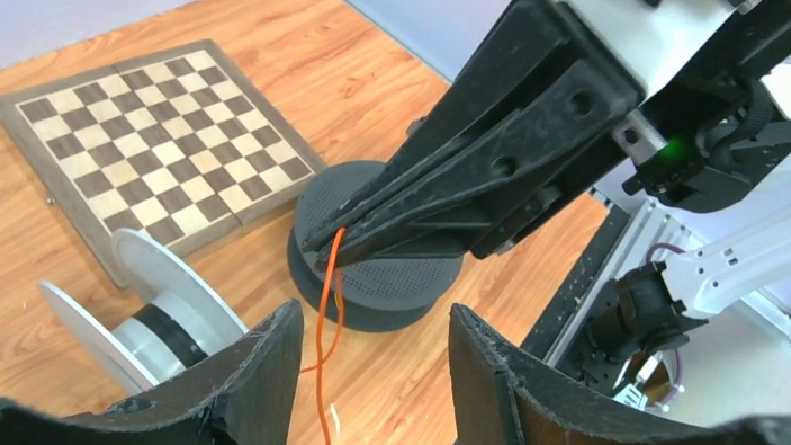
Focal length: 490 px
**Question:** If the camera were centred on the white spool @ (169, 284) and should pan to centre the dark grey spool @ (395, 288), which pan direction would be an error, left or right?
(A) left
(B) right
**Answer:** (A) left

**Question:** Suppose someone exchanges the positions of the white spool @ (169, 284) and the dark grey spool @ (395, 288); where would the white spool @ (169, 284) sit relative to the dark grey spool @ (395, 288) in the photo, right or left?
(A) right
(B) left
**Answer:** (A) right

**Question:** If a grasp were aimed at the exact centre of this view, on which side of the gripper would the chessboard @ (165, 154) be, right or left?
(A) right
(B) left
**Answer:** (B) left

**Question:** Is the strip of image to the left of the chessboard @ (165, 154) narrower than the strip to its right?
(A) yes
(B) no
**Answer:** (A) yes

